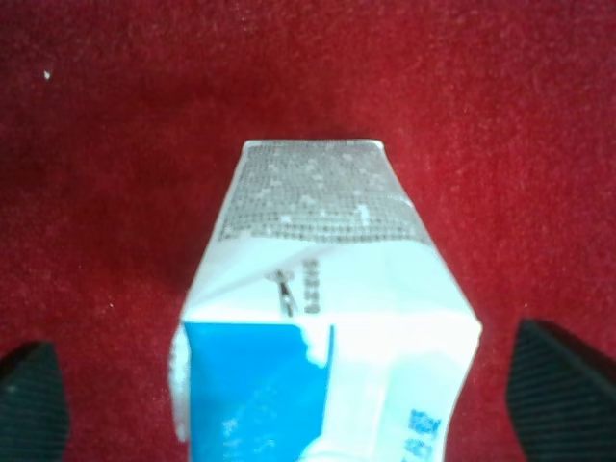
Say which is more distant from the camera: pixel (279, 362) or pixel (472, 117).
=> pixel (472, 117)
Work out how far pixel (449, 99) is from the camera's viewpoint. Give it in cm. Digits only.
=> 17.3
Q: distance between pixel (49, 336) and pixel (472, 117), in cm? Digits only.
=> 15.2
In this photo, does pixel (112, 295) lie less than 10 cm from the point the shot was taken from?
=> no
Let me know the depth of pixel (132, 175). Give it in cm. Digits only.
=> 17.8
